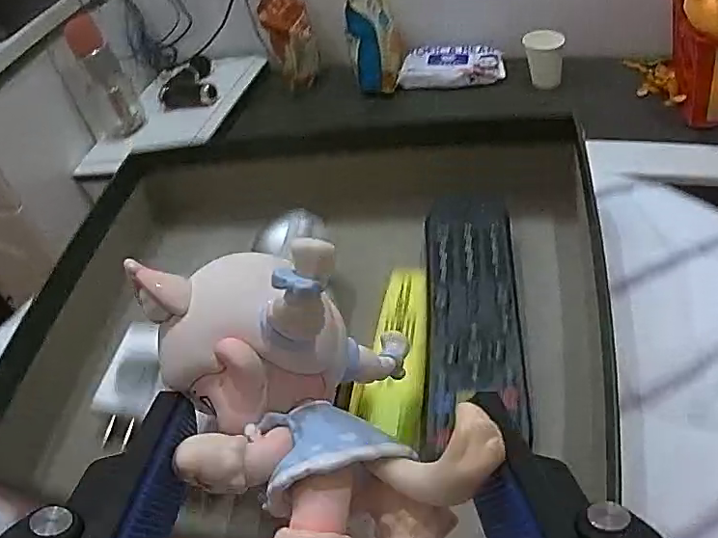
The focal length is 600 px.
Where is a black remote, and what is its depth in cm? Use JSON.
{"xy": [471, 310], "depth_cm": 26.4}
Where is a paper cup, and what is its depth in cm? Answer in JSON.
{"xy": [543, 58], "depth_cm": 92.1}
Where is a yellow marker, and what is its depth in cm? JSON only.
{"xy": [393, 406], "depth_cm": 23.9}
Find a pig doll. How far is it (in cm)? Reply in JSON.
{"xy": [268, 359], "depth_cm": 13.1}
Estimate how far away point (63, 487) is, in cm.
26.6
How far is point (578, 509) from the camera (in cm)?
7.7
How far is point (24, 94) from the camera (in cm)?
98.0
